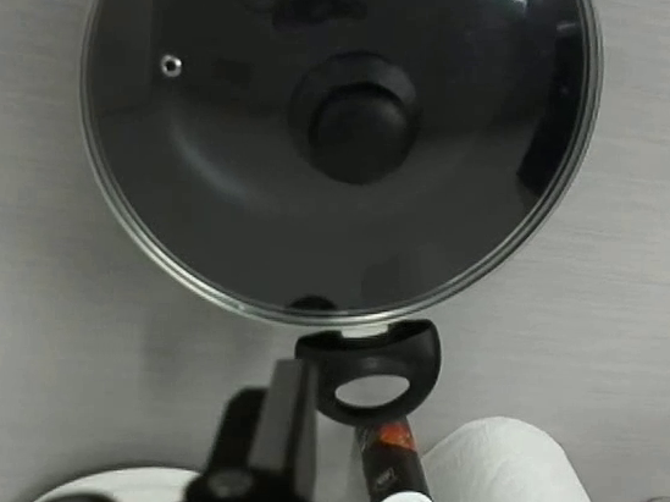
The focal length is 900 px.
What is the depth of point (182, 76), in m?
0.418
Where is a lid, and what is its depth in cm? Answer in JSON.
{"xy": [253, 193], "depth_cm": 45.6}
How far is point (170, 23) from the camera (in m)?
0.405
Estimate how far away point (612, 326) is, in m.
0.662
